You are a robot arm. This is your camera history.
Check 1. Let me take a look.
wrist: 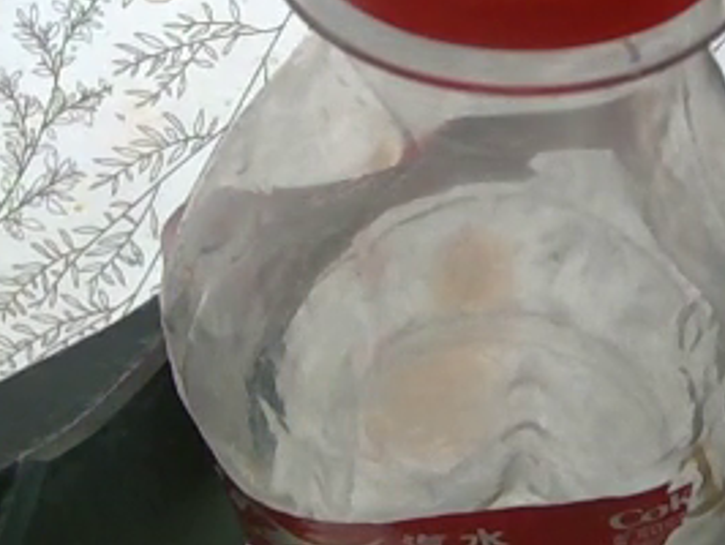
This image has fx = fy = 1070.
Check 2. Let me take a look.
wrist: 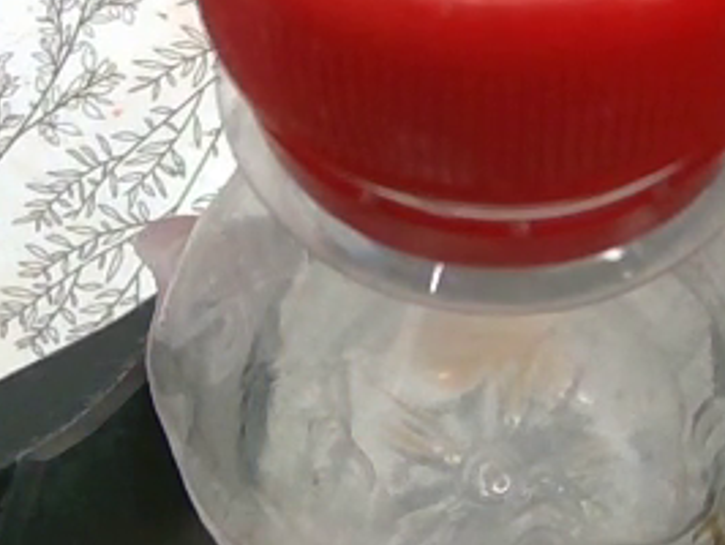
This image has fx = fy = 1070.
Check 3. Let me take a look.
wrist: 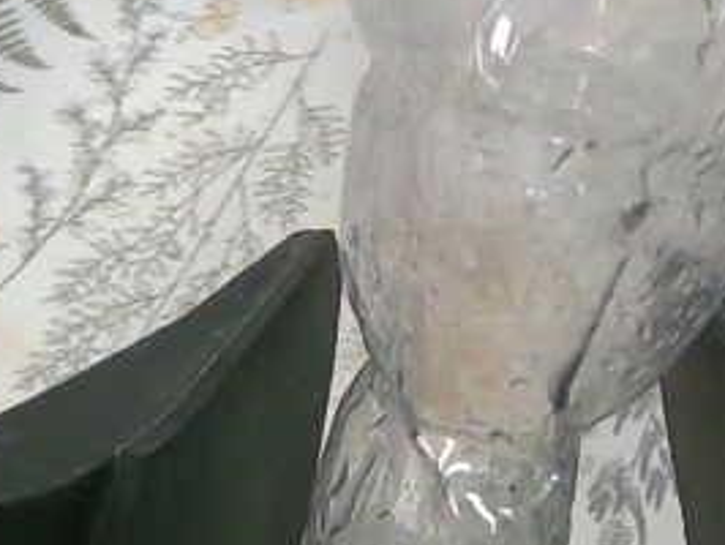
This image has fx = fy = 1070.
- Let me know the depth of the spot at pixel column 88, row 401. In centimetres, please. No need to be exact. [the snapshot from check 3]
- 10 cm.
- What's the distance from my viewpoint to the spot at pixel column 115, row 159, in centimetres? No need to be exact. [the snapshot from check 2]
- 29 cm.
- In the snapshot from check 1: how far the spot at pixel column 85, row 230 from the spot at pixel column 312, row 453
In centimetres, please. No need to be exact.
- 24 cm.
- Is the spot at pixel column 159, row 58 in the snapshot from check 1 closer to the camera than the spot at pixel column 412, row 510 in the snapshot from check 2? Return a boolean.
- False
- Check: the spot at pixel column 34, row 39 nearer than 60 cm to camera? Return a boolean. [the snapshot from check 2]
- True
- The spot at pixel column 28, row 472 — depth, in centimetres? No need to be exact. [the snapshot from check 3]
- 8 cm.
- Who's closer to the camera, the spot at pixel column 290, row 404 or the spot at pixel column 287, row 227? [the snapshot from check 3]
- The spot at pixel column 290, row 404.
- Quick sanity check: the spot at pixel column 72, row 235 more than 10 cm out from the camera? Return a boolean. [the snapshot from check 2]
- True
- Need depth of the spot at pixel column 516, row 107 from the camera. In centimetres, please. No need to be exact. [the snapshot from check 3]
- 8 cm.
